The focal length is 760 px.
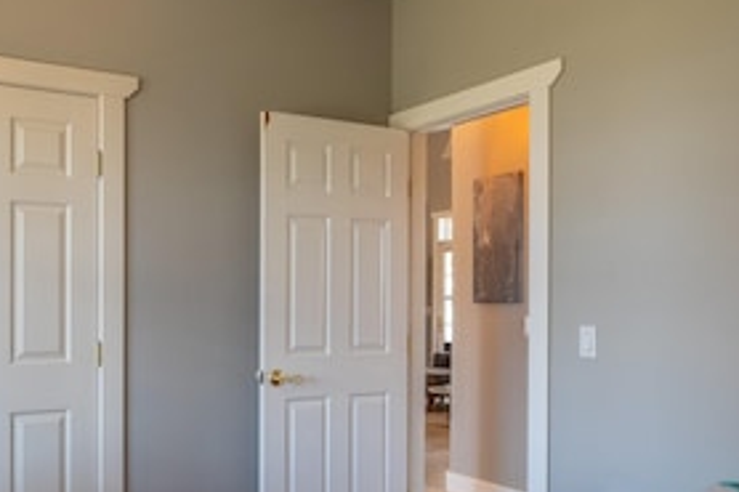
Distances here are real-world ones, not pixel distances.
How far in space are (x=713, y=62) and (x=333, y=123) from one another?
1535mm

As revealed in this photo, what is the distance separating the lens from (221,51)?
3359 mm

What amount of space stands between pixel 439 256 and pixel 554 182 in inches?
240

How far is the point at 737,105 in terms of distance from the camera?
248 cm

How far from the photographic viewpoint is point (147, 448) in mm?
3035

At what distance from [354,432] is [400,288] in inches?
28.0

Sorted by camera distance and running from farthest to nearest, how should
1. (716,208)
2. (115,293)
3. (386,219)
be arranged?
(386,219) → (115,293) → (716,208)

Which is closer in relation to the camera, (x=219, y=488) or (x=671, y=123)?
(x=671, y=123)

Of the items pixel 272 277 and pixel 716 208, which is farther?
pixel 272 277

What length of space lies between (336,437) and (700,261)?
1667 mm

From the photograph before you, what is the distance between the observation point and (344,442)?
3.42 metres

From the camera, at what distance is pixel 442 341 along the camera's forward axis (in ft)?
30.3

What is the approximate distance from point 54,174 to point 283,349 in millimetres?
1184

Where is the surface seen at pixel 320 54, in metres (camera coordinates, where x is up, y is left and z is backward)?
(0.88, 0.25, -3.66)

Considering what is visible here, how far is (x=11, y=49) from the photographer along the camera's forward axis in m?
2.84

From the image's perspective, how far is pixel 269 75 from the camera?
350 centimetres

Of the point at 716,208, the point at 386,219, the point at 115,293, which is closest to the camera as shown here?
the point at 716,208

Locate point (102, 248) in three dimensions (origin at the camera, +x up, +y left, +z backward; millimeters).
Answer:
(-15, 1072, -2949)

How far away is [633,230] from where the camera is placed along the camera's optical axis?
8.97 feet

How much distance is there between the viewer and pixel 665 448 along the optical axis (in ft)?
8.45

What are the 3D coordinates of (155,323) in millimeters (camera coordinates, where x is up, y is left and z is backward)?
(-326, 900, -3082)

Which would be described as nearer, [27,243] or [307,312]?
[27,243]

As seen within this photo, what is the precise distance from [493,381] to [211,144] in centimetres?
249
